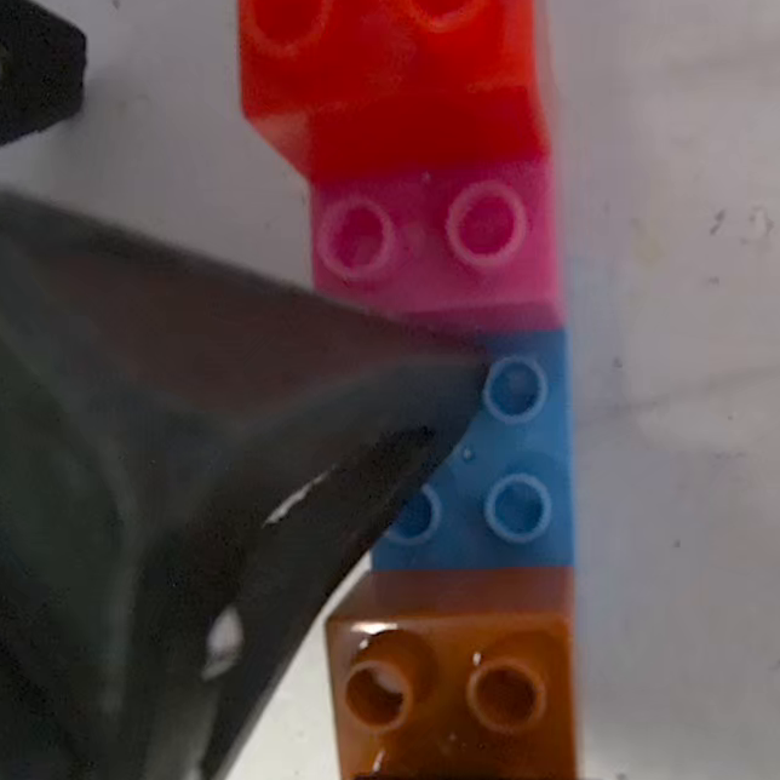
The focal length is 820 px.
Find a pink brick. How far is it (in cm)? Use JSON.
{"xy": [431, 242], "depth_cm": 10.0}
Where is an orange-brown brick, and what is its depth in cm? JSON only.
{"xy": [447, 642], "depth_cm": 9.9}
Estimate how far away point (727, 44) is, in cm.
13.3
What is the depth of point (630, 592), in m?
0.14
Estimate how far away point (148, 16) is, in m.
0.15
